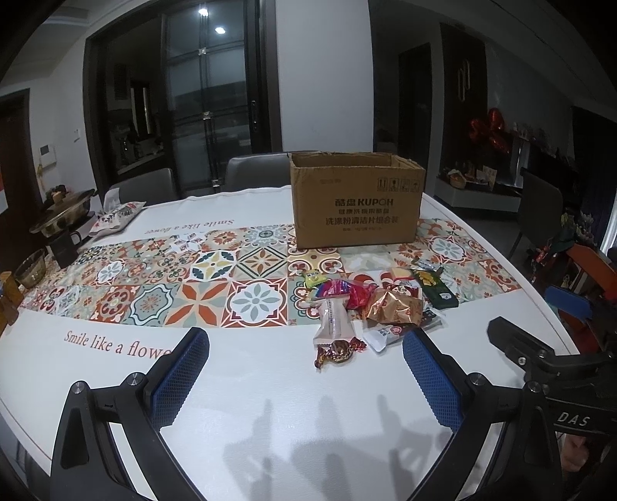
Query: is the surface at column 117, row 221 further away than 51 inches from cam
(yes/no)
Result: No.
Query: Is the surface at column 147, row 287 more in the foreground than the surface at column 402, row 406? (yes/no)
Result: No.
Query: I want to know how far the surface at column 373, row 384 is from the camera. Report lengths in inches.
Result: 8.5
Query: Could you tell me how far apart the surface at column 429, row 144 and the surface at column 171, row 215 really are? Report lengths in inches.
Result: 112.8
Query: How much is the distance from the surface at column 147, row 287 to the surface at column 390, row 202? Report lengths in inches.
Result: 18.0
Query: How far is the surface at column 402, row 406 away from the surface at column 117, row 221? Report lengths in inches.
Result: 32.2
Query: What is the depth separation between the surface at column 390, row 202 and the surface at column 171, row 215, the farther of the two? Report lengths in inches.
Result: 9.9
